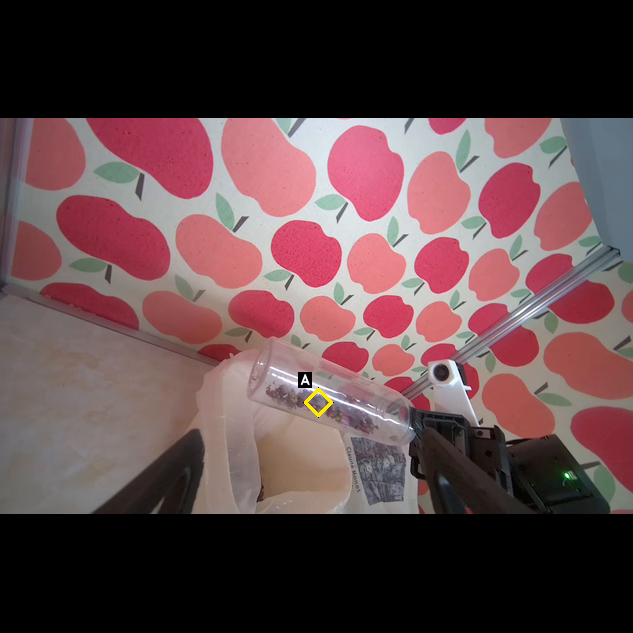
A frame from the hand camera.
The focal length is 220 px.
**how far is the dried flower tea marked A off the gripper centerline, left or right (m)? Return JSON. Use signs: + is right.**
{"right_m": 0.005}

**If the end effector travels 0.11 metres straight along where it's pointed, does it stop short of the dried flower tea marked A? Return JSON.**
{"result": false}

